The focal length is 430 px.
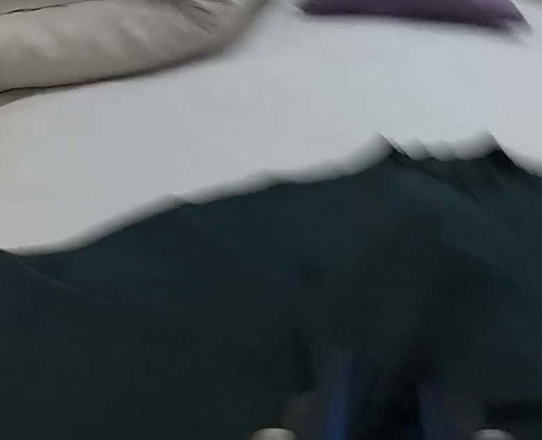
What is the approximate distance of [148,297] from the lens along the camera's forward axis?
0.219 metres

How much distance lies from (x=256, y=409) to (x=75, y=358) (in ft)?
0.322

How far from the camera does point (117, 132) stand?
15.98 inches

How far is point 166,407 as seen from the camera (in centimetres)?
17.1

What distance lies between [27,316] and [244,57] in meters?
0.444

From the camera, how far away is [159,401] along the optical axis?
0.173 meters

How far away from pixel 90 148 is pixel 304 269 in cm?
27.3

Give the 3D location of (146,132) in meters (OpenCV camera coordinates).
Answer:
(-0.124, -0.085, 0.397)

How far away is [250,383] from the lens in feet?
0.579

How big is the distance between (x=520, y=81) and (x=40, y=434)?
1.965 ft

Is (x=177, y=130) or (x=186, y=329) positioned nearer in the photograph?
(x=186, y=329)

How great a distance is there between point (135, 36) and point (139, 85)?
68 millimetres

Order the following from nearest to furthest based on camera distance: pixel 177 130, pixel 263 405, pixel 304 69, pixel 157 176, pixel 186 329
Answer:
pixel 263 405 → pixel 186 329 → pixel 157 176 → pixel 177 130 → pixel 304 69

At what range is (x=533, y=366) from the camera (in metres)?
0.160

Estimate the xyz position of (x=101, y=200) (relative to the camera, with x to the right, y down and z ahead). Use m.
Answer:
(-0.134, -0.016, 0.314)

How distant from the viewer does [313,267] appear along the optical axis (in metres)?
0.224

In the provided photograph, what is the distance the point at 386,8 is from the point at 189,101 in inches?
17.60

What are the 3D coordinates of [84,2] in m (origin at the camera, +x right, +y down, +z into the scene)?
(-0.288, -0.307, 0.511)

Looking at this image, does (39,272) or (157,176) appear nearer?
(39,272)

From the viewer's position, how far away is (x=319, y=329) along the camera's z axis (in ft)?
0.617

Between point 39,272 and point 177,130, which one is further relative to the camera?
point 177,130

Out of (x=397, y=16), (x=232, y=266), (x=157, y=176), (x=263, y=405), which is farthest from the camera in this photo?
(x=397, y=16)

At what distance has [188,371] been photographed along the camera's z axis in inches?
7.21
